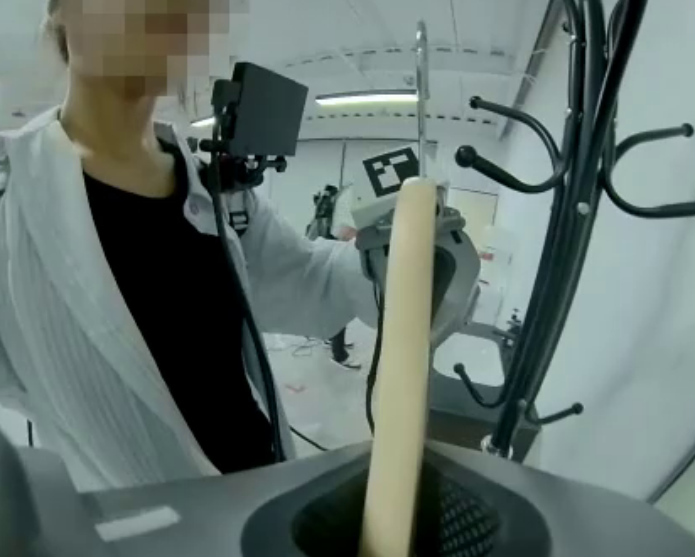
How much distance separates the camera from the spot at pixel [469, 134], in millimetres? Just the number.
4021
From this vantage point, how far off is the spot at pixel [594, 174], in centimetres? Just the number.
17
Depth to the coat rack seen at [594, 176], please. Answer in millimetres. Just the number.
173
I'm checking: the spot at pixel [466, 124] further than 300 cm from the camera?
Yes.
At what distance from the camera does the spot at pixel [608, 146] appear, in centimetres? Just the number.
16
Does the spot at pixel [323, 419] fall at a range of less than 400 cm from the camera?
Yes.
